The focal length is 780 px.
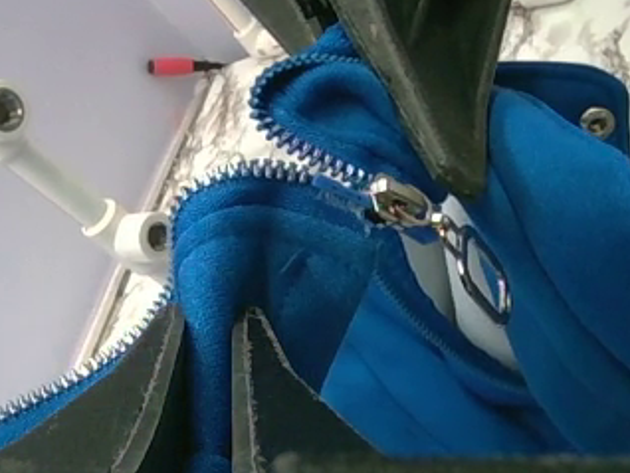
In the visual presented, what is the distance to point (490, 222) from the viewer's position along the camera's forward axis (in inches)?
6.90

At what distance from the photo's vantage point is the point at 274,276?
143 mm

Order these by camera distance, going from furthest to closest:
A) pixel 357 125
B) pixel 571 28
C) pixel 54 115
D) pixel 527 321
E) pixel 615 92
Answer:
pixel 54 115, pixel 571 28, pixel 615 92, pixel 527 321, pixel 357 125

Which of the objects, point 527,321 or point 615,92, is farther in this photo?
point 615,92

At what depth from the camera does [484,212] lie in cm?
17.4

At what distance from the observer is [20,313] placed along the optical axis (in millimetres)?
771

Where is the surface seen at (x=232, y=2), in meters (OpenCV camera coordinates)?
(-0.097, -0.272, 0.896)

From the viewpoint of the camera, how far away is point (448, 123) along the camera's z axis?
0.17 metres

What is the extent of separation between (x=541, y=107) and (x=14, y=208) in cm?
69.6

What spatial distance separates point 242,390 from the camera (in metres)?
0.10

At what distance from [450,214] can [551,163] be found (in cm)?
2.5

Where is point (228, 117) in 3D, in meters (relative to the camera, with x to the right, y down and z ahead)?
(-0.104, -0.142, 0.925)

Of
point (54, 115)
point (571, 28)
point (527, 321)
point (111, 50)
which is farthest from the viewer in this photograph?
point (111, 50)

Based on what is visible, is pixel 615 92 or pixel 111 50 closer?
pixel 615 92

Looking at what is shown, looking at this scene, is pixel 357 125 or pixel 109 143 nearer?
pixel 357 125

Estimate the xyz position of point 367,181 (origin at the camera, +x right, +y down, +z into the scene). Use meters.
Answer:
(0.010, -0.011, 0.160)

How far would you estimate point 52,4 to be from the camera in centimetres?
85.7

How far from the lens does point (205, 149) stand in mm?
911

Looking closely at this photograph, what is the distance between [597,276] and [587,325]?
0.53 inches

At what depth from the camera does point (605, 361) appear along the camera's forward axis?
193 mm

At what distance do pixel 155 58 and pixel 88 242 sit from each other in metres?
0.27

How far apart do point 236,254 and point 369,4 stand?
0.223 feet

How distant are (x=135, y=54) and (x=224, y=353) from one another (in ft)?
2.91
